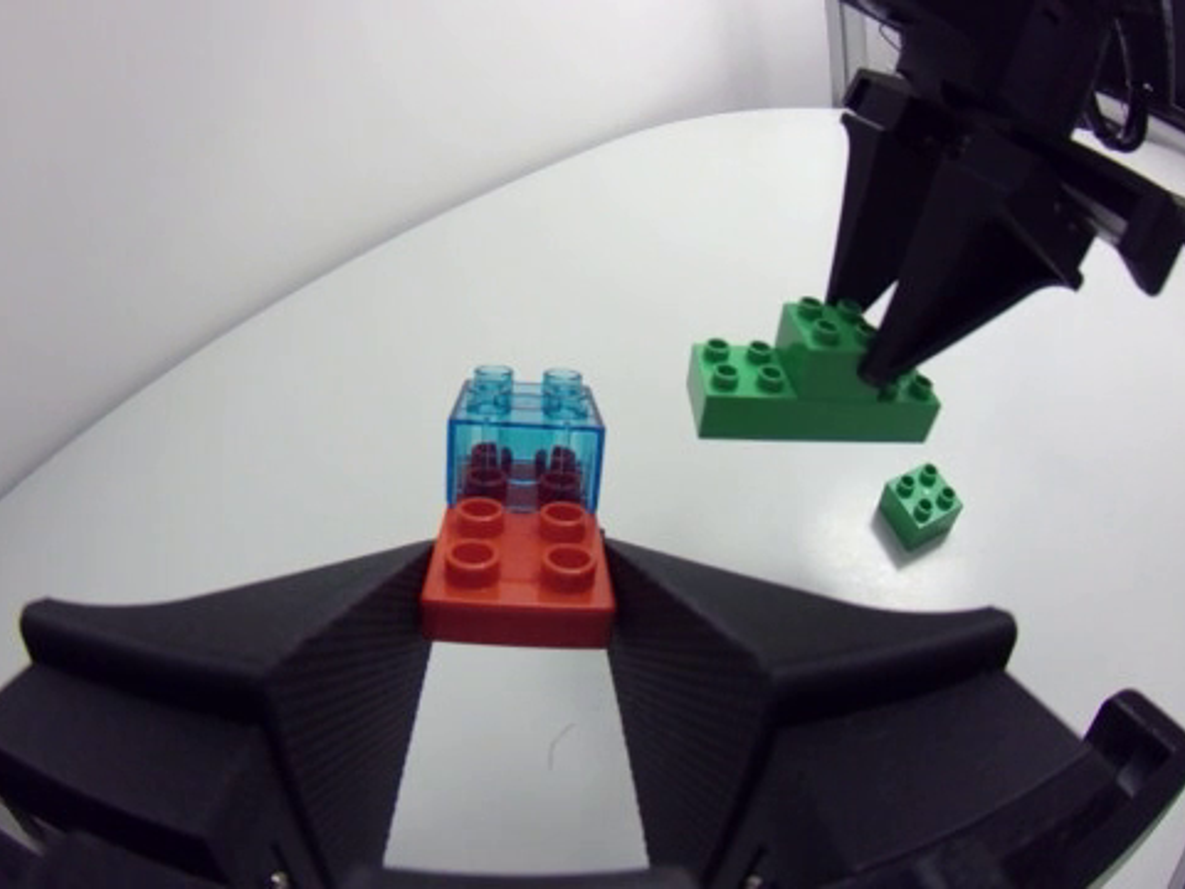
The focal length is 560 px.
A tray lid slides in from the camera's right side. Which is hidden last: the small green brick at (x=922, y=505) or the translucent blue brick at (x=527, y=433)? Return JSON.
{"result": "the translucent blue brick"}
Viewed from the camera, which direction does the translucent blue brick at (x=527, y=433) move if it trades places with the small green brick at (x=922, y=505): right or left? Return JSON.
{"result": "right"}
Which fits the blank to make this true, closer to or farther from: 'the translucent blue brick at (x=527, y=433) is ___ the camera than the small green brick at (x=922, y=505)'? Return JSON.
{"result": "closer to"}
